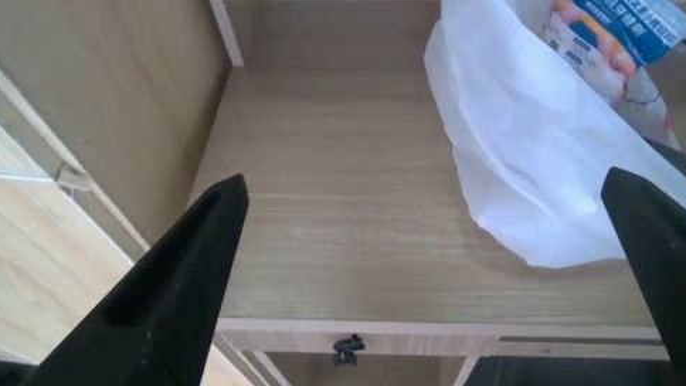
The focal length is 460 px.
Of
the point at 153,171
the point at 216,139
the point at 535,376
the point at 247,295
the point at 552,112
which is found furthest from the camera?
the point at 535,376

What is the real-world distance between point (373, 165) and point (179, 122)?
0.21 meters

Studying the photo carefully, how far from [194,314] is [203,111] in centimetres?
48.9

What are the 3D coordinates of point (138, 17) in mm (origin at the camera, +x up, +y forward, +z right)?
(151, 428, -177)

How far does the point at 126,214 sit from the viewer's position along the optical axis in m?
0.44

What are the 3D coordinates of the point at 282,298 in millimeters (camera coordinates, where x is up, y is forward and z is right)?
(-92, 412, -52)

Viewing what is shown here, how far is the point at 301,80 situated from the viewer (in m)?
0.57

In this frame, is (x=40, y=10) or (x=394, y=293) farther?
(x=394, y=293)

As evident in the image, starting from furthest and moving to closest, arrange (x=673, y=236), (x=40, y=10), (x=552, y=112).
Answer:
(x=552, y=112)
(x=40, y=10)
(x=673, y=236)

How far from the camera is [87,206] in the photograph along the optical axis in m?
0.40

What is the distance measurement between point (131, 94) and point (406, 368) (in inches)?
28.57

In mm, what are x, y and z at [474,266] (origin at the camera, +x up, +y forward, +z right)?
(-66, 416, 117)

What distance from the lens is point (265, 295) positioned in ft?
1.36

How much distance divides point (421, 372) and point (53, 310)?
633mm

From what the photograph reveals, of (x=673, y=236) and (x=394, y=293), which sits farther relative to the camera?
(x=394, y=293)

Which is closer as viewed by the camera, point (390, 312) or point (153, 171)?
point (390, 312)

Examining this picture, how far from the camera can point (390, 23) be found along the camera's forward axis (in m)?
0.63

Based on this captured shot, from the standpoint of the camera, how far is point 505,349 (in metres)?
0.49

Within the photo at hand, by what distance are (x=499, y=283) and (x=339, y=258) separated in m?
0.14

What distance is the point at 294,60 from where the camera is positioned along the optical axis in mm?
591

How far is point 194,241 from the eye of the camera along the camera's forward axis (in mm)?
104

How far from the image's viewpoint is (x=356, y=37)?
61.3 cm

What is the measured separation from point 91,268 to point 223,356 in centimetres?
29.2
